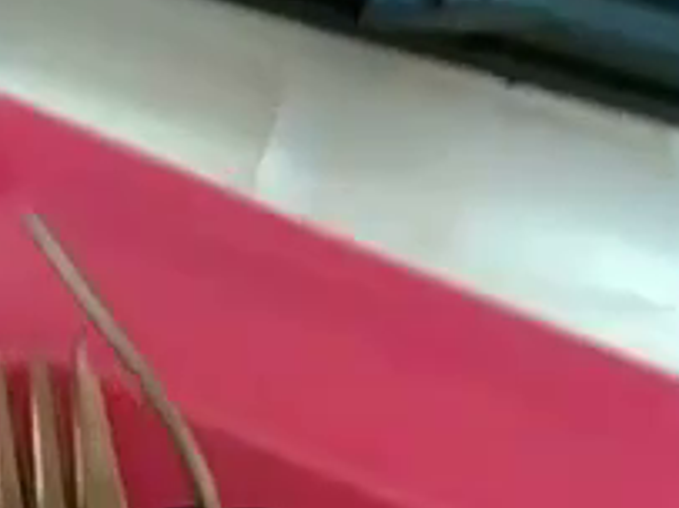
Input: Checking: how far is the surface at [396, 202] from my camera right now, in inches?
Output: Maybe 7.1 in.
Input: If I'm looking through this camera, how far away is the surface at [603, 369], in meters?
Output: About 0.167 m from the camera.
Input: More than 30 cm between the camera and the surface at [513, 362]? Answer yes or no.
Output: no
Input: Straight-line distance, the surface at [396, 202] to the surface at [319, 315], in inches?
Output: Approximately 1.1 in.
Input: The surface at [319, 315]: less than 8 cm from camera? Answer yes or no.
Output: no
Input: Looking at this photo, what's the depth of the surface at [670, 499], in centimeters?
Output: Approximately 16.5 cm.
